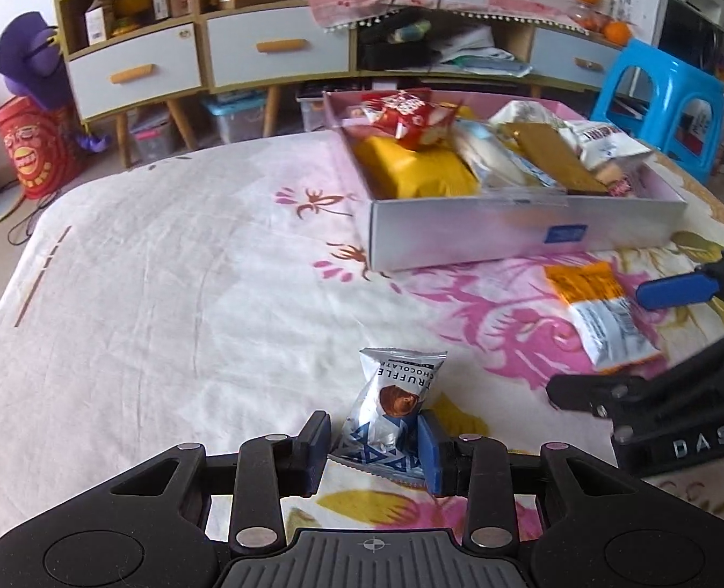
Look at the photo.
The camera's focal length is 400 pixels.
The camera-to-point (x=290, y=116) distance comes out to one thousand one hundred eighteen millimetres.
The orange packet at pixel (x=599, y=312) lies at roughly one hundred eighty-seven millimetres from the camera.
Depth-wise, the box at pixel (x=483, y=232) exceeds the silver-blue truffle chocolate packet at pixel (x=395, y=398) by seventy-four millimetres.
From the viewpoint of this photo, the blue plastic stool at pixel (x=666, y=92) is seven hundred fifty-five millimetres away.
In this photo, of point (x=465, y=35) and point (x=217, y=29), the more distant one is point (x=465, y=35).
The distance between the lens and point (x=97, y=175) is nine hundred ninety-six millimetres.
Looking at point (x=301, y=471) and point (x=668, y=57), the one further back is point (x=668, y=57).
